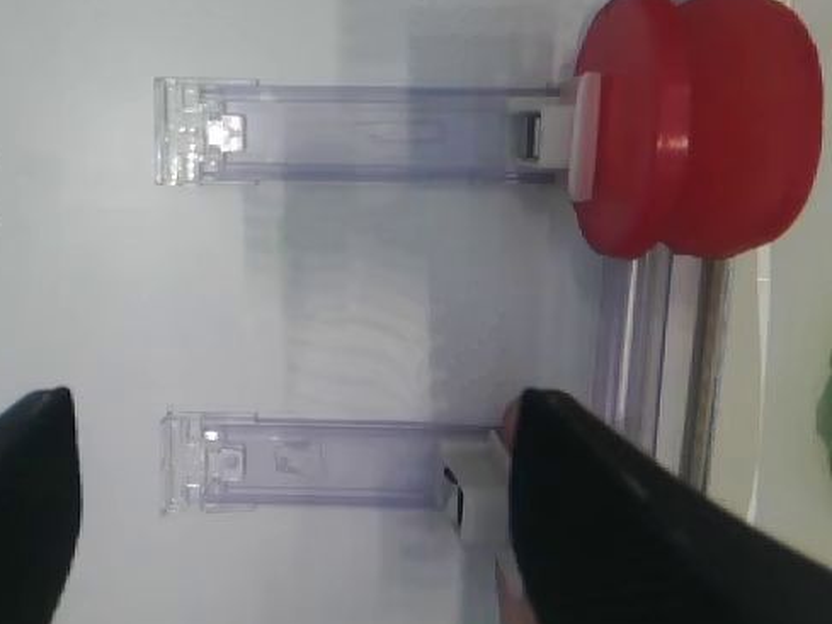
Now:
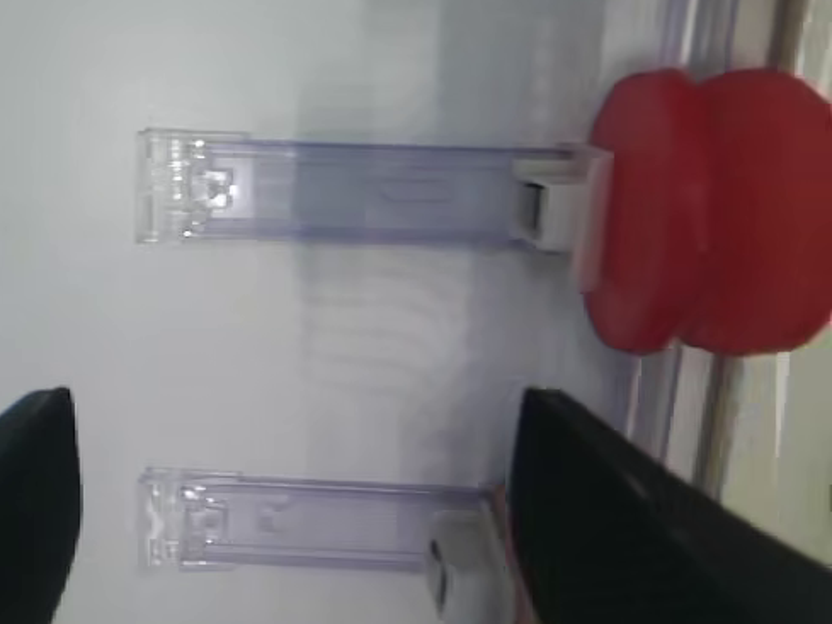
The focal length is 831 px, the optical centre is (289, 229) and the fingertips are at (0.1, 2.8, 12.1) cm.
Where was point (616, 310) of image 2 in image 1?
[608, 220]
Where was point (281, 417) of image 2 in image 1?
[295, 356]
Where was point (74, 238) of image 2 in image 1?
[95, 184]
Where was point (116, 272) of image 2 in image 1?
[136, 216]
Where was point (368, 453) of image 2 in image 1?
[375, 387]
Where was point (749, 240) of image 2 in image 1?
[730, 140]
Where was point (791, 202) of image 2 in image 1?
[768, 101]
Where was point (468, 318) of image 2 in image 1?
[467, 254]
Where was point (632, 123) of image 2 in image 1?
[616, 43]
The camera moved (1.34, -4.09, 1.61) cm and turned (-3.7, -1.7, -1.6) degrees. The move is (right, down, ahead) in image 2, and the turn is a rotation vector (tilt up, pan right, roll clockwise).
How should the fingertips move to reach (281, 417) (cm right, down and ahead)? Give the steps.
Same point in image 1: (295, 356)
Lens distortion: small
With the camera's turn undone = (295, 356) rotated by (3.7, 1.7, 1.6) degrees = (317, 302)
Parallax in y = 302 - 417 = -115 px
Pixels from centre = 302 - 229 = 73 px
Depth = (focal length * move down - pixels from centre * move ahead) / parallax = (831 * (-4.09) - 73 * 1.61) / (-115) = (-3398.79 - 117.53) / (-115) = -3516.32 / (-115) = 30.6 cm
Right of the camera = (x - centre x) * depth / focal length = (281 - 289) * 30.6 / 831 = -0.3 cm
Down from the camera = (y - centre y) * depth / focal length = (417 - 229) * 30.6 / 831 = 6.9 cm
From the fingertips = (right, down, depth) - fingertips = (-0.3, 6.9, 30.6) - (0.1, 2.8, 12.1) = (-0.4, 4.1, 18.5) cm
Between the fingers? no
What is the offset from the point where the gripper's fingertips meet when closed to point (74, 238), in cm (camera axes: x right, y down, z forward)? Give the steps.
Same point in image 1: (95, 184)
Lens distortion: small
With the camera's turn undone = (95, 184) rotated by (3.7, 1.7, 1.6) degrees = (122, 125)
Parallax in y = 125 - 238 = -113 px
Pixels from centre = 125 - 229 = -104 px
Depth = (focal length * move down - pixels from centre * move ahead) / parallax = (831 * (-4.09) - (-104) * 1.61) / (-113) = (-3398.79 - (-167.44)) / (-113) = -3231.35 / (-113) = 28.6 cm
Right of the camera = (x - centre x) * depth / focal length = (74 - 289) * 28.6 / 831 = -7.4 cm
Down from the camera = (y - centre y) * depth / focal length = (238 - 229) * 28.6 / 831 = 0.3 cm
From the fingertips = (right, down, depth) - fingertips = (-7.4, 0.3, 28.6) - (0.1, 2.8, 12.1) = (-7.5, -2.5, 16.5) cm
Between the fingers? no
